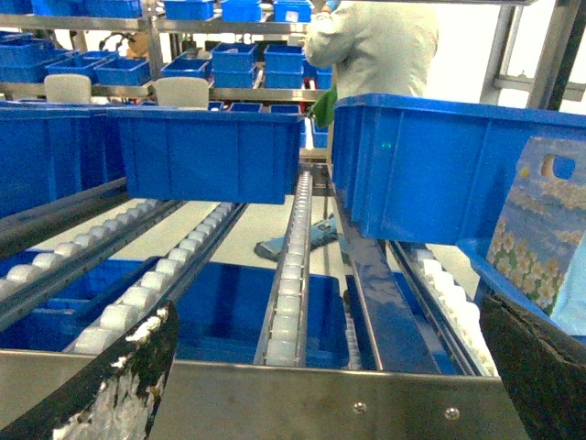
Input: distance camera the spot at pixel (179, 402)
Output: It's about 21.4 centimetres away.
Input: Where along the depth axis is the spot at pixel (518, 257), counting from the camera?
Output: About 34.9 centimetres.
Input: Tell me the distance from the camera to the spot at pixel (553, 387).
Output: Estimated at 7.7 centimetres.
Input: Determine whether the spot at pixel (409, 406) is positioned farther from the camera than the spot at pixel (447, 146).
Output: No.
Input: please estimate depth for the spot at pixel (222, 410)
Output: 21.6 centimetres from the camera.
